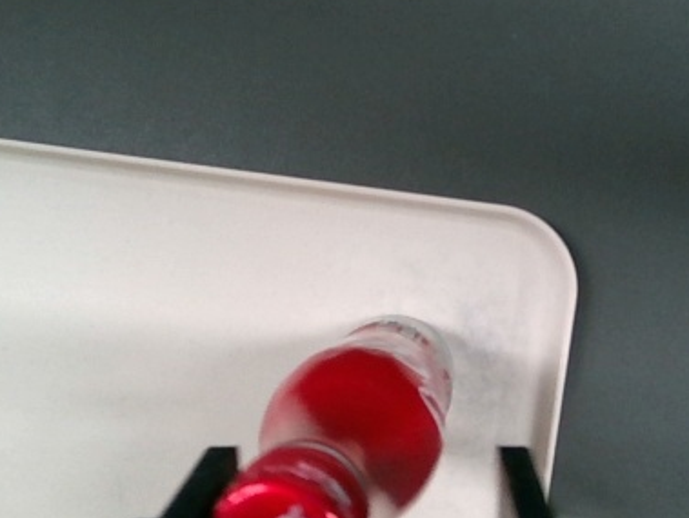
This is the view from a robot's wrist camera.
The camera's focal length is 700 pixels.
Which of the bottle @ [359, 429] and the cream-white tray @ [31, 293] is at the front, depth-wise?
The bottle.

If I'm looking through this camera, how far away is the spot at pixel [111, 264]? Measure in cm.
Roughly 32.8 centimetres.

Which object has the greater depth, the spot at pixel [369, 428] or the spot at pixel [124, 153]?
The spot at pixel [124, 153].

Distance, the cream-white tray @ [31, 293] to the bottle @ [359, 429]? Measure in cm.
Roughly 21.1 centimetres.

Between the spot at pixel [111, 264] and the spot at pixel [119, 248], what's the distance? Measure in cm.
Roughly 0.8 centimetres.

So how far away from us is the spot at pixel [62, 317] in this picture? Measure in cm.
Roughly 33.2 centimetres.

